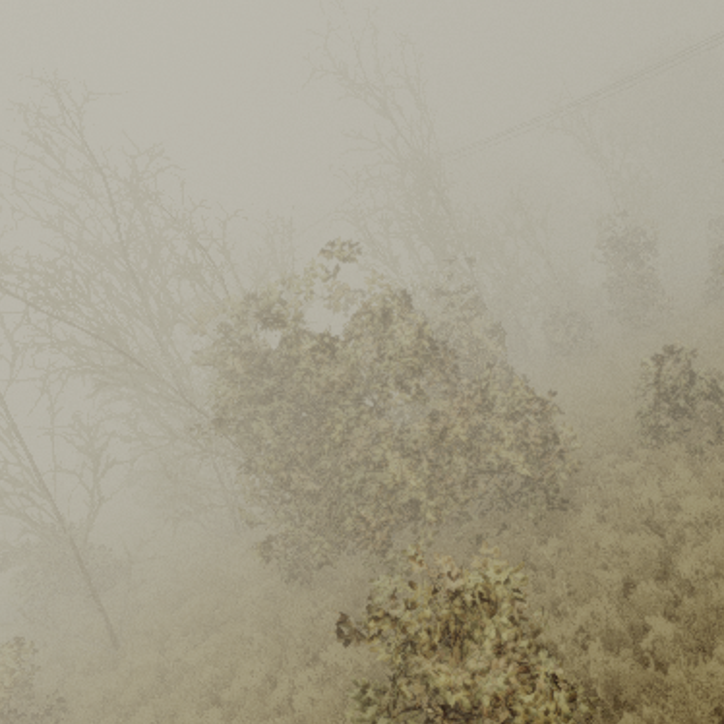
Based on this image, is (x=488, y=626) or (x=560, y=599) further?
(x=560, y=599)

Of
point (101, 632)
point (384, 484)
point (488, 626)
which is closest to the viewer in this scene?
point (488, 626)

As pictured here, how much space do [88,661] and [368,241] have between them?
12962mm

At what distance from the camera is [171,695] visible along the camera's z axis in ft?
39.1

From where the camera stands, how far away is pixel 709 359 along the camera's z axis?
54.6 feet

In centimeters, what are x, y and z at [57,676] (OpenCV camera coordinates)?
(-649, 678, 1592)

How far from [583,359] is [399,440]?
15150 millimetres

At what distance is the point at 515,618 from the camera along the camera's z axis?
6.54m

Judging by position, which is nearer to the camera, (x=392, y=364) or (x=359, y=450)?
(x=392, y=364)

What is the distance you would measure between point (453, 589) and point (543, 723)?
136cm

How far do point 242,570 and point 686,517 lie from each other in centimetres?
1091

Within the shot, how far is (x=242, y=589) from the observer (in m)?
15.9

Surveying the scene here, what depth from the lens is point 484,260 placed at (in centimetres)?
2606

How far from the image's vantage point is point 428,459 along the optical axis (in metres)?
11.5

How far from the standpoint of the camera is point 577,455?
14386 mm

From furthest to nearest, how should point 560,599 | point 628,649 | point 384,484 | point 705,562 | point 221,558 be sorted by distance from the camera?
point 221,558
point 384,484
point 560,599
point 705,562
point 628,649

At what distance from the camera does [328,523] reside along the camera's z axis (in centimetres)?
1233

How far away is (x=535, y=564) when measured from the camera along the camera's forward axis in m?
10.8

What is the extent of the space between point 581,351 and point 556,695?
72.6ft

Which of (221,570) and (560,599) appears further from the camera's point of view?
(221,570)

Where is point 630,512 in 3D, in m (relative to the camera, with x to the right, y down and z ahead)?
(4.61, 2.53, 10.36)
